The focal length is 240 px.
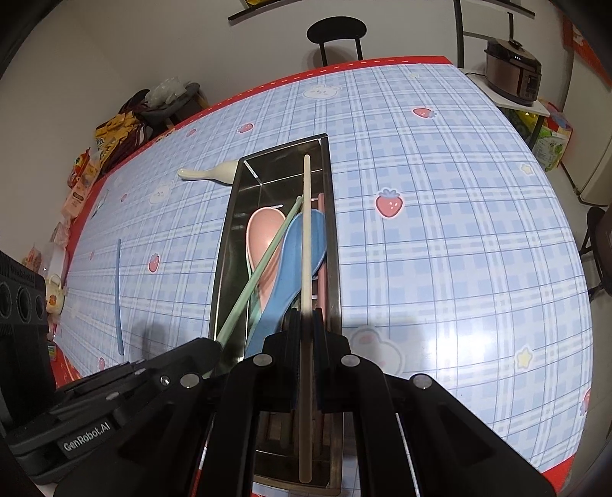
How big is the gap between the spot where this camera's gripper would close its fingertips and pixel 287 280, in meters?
0.044

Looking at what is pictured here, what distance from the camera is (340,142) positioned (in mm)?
249

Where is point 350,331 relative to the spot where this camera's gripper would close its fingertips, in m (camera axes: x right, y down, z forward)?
(0.032, 0.020, 0.034)

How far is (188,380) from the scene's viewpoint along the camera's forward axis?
6.3 cm

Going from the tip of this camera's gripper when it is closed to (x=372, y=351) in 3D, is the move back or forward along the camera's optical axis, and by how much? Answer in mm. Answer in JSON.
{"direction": "forward", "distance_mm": 23}

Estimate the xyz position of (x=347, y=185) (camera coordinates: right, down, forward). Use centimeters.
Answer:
(4.1, -6.7, 21.9)

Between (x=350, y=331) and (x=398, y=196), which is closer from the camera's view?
(x=350, y=331)

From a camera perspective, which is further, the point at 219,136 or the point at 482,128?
the point at 219,136

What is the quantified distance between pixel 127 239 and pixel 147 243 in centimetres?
8.5

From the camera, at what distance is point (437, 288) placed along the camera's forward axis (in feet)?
0.503

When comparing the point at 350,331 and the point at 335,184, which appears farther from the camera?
the point at 335,184

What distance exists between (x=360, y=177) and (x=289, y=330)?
0.569 feet

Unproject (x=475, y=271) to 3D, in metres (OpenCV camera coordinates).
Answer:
(0.132, 0.013, 0.146)

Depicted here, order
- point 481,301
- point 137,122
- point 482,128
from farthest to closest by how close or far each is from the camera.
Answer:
point 137,122, point 482,128, point 481,301

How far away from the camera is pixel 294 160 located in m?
0.226

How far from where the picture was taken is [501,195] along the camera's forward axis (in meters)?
0.158

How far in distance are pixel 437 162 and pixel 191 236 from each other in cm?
28.8

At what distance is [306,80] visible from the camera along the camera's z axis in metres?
0.356

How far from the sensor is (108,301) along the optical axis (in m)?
0.288

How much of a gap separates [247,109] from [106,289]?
0.418m

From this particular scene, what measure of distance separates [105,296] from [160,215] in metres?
0.182

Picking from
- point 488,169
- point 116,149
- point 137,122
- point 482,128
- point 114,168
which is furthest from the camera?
point 137,122

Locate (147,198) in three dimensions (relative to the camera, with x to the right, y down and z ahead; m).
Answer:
(-0.298, -0.106, 0.364)

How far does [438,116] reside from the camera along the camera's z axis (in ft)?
0.726

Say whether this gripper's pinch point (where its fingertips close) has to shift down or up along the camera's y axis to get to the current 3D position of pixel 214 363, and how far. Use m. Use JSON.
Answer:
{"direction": "down", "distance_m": 0.027}

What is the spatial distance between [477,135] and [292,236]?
9.58 inches

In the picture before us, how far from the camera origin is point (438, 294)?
0.497ft
